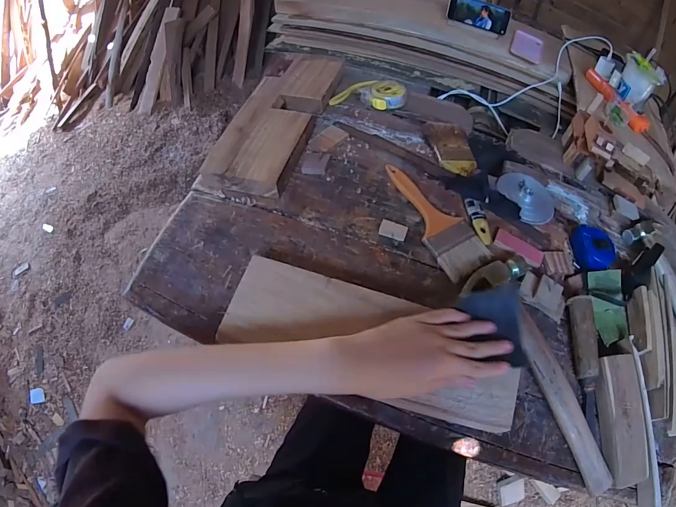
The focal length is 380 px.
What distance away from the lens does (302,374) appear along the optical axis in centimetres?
30.9

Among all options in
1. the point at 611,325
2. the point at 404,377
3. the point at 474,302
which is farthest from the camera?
the point at 611,325

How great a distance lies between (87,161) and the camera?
5.632 ft

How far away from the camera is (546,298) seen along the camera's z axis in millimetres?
416

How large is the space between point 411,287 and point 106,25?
109.22 inches

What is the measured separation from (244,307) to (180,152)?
1567 mm

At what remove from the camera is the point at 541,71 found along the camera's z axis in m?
0.764

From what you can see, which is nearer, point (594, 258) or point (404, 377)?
point (404, 377)

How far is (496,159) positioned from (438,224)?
20.6cm

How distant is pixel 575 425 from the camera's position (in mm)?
332

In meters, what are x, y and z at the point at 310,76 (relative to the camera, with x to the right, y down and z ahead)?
(-0.046, -0.302, 0.591)

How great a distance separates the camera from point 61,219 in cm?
151.8

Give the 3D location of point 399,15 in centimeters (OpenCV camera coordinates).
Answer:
(15.1, -60.6, 81.0)

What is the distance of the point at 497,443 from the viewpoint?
34.9cm

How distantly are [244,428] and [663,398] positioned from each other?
117.8 cm

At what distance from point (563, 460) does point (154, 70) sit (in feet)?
7.613

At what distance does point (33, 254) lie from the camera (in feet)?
4.556

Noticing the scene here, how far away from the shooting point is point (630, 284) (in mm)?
419

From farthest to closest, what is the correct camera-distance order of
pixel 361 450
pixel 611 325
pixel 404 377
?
pixel 361 450, pixel 611 325, pixel 404 377

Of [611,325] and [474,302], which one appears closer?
[474,302]

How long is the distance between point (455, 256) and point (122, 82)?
2.318 metres

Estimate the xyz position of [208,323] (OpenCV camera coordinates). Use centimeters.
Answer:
(-14.8, 7.7, 40.6)

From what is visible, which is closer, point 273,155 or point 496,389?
point 496,389
